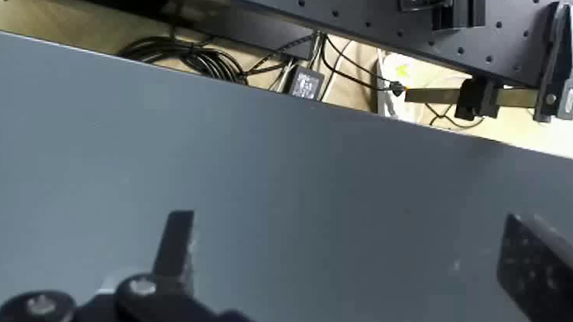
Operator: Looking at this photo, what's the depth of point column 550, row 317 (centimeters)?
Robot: 13.8 centimeters
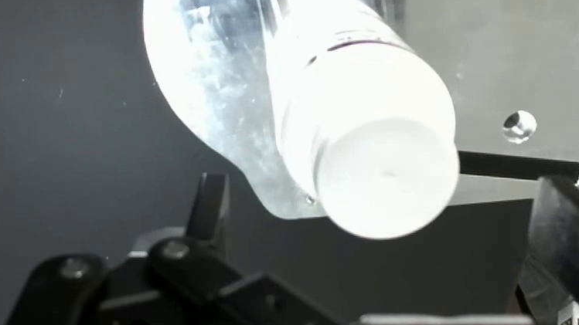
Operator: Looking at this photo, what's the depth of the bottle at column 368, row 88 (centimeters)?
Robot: 15.6 centimeters
